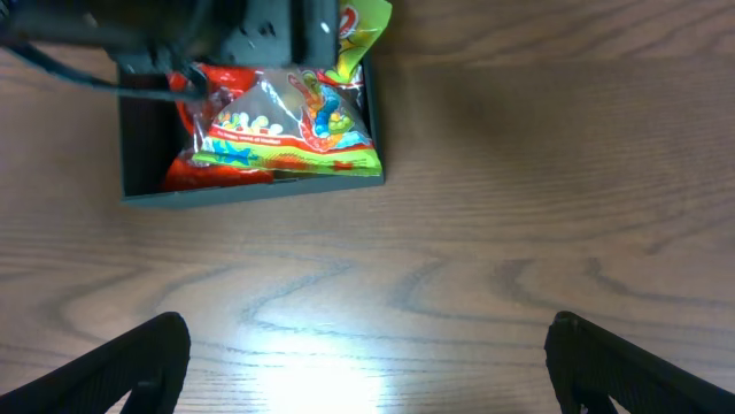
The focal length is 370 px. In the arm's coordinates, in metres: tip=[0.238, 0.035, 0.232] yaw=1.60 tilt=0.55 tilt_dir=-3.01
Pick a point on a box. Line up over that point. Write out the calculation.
Box: at (152, 128)
Where the gripper would land: (381, 276)
Error right in the image ≈ -0.197 m
Error up in the image ≈ 0.125 m
Image right, in the arm's axes = (cos(yaw), sin(yaw)) = (cos(1.60), sin(1.60)) = (-0.029, 1.000)
Image up, in the arm's axes = (-sin(yaw), cos(yaw)) = (-1.000, -0.029)
Move = error right × image right + error up × image up = -0.197 × (-0.029, 1.000) + 0.125 × (-1.000, -0.029) = (-0.119, -0.201) m
New position = tip + move = (0.238, 0.035) + (-0.119, -0.201) = (0.119, -0.166) m
Distance to move = √((-0.119)² + (-0.201)²) = 0.234 m
Already lined up (within 0.02 m)? 0.234 ≥ 0.02, so no
